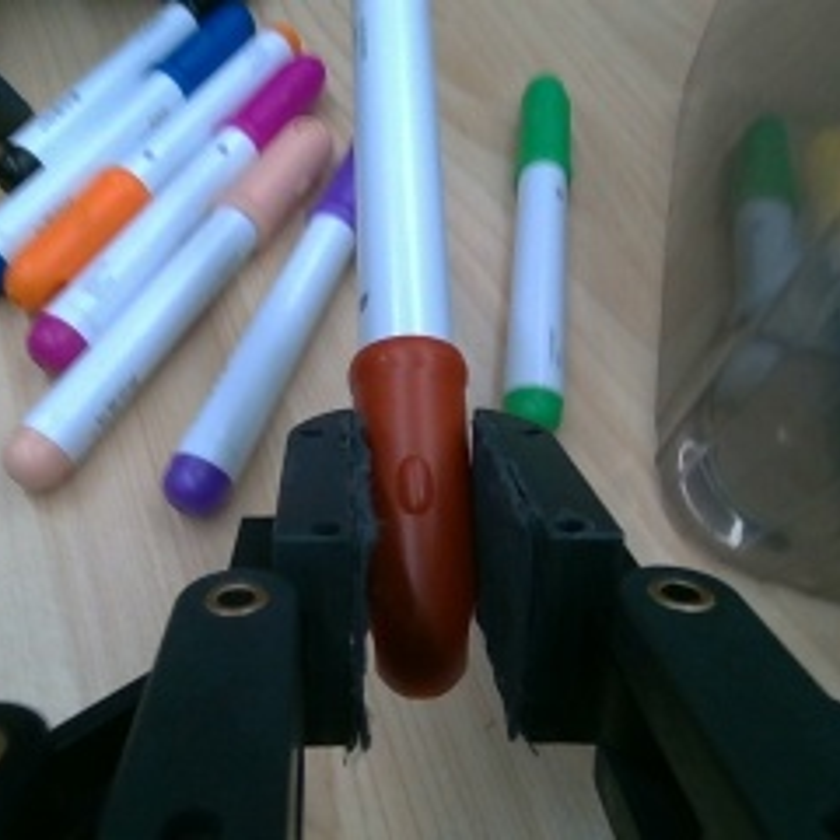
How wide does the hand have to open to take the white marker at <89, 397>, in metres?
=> 0.014 meters
